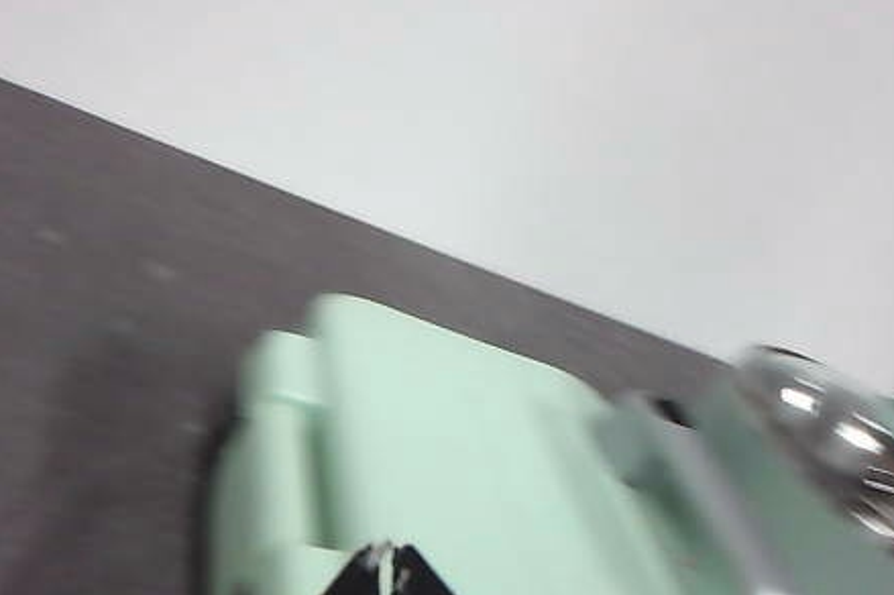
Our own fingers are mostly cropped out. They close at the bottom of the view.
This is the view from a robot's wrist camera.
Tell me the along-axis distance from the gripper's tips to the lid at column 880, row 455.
26.5 centimetres

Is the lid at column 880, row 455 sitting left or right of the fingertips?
Right

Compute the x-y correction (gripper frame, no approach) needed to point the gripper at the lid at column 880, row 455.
Right by 21.8 centimetres, down by 11.5 centimetres

